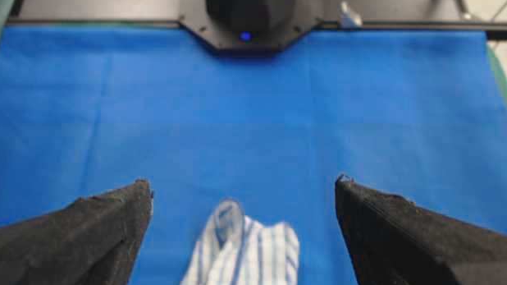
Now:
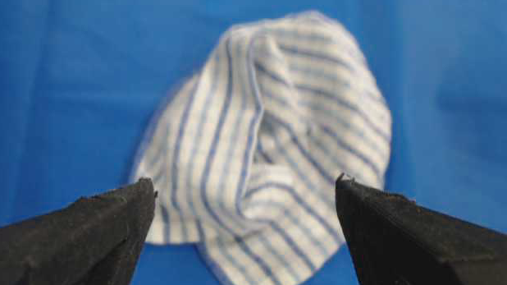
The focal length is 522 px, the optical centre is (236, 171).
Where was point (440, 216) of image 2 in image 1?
on the gripper
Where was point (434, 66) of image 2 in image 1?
hidden
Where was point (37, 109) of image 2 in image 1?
hidden
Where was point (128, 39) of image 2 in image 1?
hidden
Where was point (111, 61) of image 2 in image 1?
hidden
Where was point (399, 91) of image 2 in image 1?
hidden
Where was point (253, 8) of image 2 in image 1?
[239, 194]
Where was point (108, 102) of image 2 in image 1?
hidden
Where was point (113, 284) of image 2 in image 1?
on the gripper
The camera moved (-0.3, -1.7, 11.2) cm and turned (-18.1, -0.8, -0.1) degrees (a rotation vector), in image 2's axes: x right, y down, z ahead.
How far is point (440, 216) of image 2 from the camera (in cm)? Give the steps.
Match in image 1: it moves with the camera, so can't triangulate
Depth: about 12.0 cm
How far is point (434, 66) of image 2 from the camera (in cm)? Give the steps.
Match in image 1: hidden, so can't triangulate
Depth: about 43.3 cm
